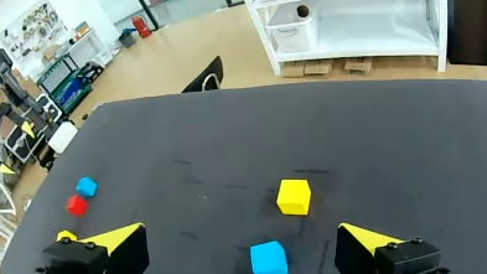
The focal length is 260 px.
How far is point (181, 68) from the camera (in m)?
2.586
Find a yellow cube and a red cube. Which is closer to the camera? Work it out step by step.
Yellow cube: at (294, 200), depth: about 27.5 cm
Red cube: at (76, 206), depth: about 43.0 cm
Depths: 27.5 < 43.0
Closer to the camera: yellow cube
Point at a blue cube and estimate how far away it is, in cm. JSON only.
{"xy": [269, 259], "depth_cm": 23.9}
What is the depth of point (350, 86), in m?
0.403
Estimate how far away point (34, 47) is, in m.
3.123
